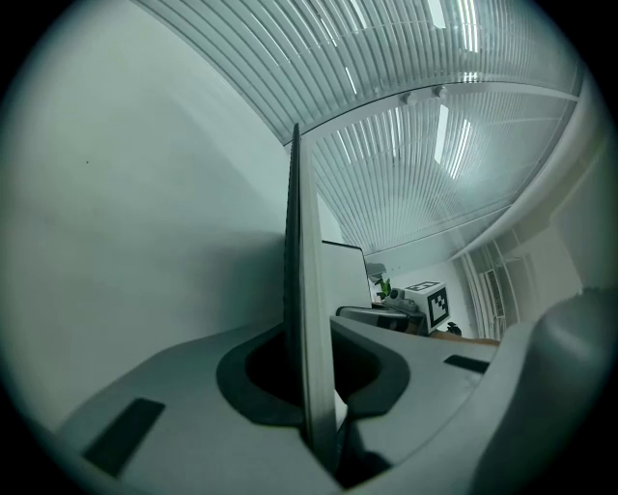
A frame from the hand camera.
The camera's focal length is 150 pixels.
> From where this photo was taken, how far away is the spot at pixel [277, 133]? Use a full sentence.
The range from the camera to the spot at pixel [277, 133] is 29.9cm.
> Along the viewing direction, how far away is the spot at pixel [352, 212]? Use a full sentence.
The distance between the lens and the spot at pixel [352, 212] is 66.0cm.
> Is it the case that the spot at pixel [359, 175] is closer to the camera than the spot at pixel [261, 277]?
no
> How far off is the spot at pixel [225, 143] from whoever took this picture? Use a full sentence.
The range from the camera to the spot at pixel [225, 143] is 15.8cm.
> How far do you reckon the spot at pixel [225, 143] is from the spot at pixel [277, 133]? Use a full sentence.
The vector from the spot at pixel [225, 143] to the spot at pixel [277, 133] has a length of 19.9cm.
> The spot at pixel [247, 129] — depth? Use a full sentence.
The distance from the camera to the spot at pixel [247, 129] is 20.3cm.
